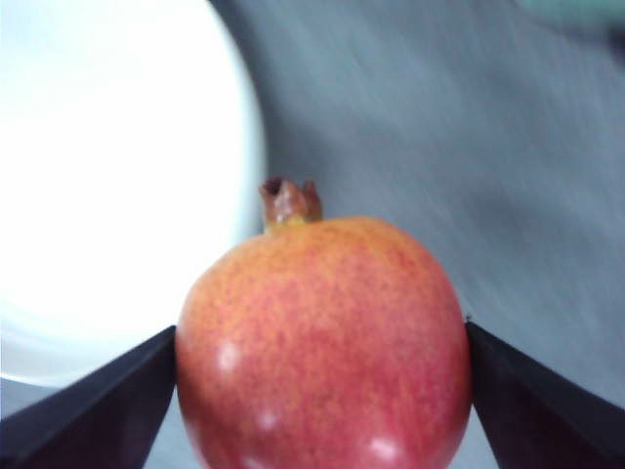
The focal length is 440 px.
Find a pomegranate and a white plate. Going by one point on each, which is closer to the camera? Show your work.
Pomegranate: pixel (322, 346), depth ≈ 9.1 cm
White plate: pixel (133, 170), depth ≈ 20.9 cm
Comparison: 9.1 < 20.9
Answer: pomegranate
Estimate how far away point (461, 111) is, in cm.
19.8
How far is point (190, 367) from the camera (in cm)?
10.2
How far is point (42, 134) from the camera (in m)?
0.212
